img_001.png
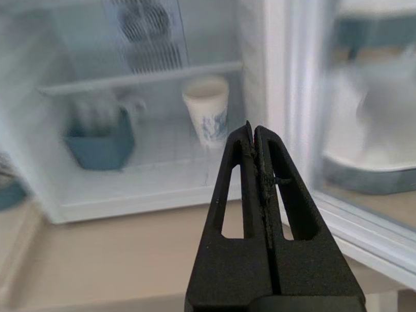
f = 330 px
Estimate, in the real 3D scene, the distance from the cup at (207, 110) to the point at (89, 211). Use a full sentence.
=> The segment joining the cup at (207, 110) and the point at (89, 211) has a length of 251mm.
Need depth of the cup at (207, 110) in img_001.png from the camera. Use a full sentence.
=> The image puts the cup at (207, 110) in img_001.png at a depth of 535mm.
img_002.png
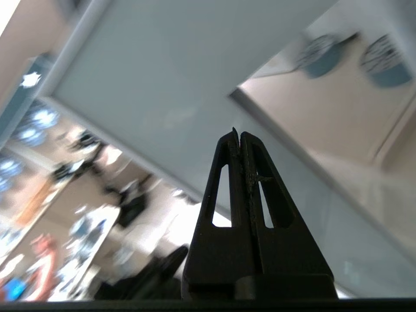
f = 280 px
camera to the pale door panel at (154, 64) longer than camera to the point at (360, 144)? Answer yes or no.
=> no
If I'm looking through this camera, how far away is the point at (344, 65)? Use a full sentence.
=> As far as I can tell, the point at (344, 65) is 749mm from the camera.
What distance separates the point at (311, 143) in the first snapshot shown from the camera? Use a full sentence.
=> The camera sees the point at (311, 143) in the first snapshot shown at a depth of 394mm.
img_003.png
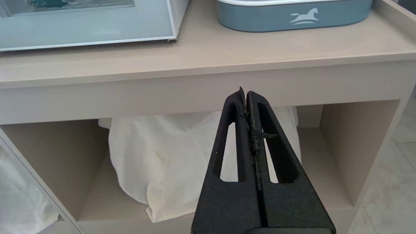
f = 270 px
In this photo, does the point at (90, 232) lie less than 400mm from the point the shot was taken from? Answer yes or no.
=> no
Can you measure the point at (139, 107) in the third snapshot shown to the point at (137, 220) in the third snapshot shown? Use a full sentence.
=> The straight-line distance between the point at (139, 107) in the third snapshot shown and the point at (137, 220) in the third snapshot shown is 434mm.
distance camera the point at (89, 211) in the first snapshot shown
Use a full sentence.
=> The scene depth at the point at (89, 211) in the first snapshot shown is 551mm.
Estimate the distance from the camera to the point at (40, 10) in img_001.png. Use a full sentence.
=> From the lens, the point at (40, 10) in img_001.png is about 528mm away.
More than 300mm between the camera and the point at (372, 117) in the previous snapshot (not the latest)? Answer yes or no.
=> yes
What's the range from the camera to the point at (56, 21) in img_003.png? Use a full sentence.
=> From the lens, the point at (56, 21) in img_003.png is about 510mm away.
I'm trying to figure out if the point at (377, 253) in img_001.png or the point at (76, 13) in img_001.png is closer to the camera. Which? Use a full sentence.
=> Out of the point at (377, 253) in img_001.png and the point at (76, 13) in img_001.png, closest to the camera is the point at (377, 253) in img_001.png.
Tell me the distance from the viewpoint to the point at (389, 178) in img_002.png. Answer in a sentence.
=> The camera's distance to the point at (389, 178) in img_002.png comes out to 472mm.
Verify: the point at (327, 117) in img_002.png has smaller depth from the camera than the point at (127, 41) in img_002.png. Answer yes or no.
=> no
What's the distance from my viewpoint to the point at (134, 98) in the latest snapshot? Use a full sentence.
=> The z-distance from the camera to the point at (134, 98) in the latest snapshot is 503mm.
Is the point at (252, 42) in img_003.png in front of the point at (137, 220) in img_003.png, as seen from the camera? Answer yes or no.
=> yes
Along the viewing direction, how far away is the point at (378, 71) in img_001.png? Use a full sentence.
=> The z-distance from the camera to the point at (378, 71) in img_001.png is 750mm.
